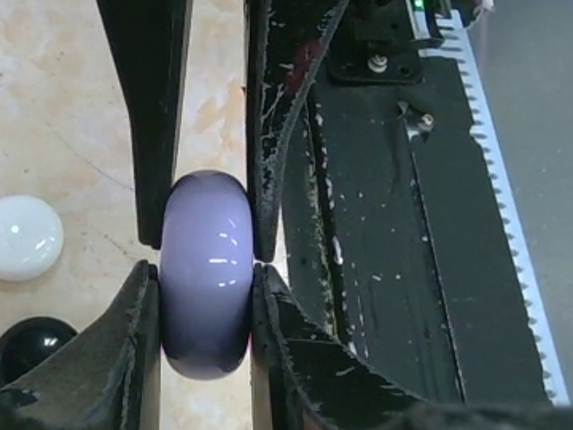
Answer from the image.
Operator: What is the depth value of point (50, 120)?
Robot: 15 inches
Operator: Point (215, 193) closer than 11 inches to the lens? (yes/no)
Robot: Yes
Operator: How far from the camera would you say point (261, 155) is?
Robot: 5 inches
Operator: Distance of point (226, 293) from the lens?
Robot: 5 inches
Operator: Camera-to-point (266, 105) range?
Robot: 5 inches
Operator: Work out how far point (265, 75) is from the camera's viewpoint.
Robot: 5 inches
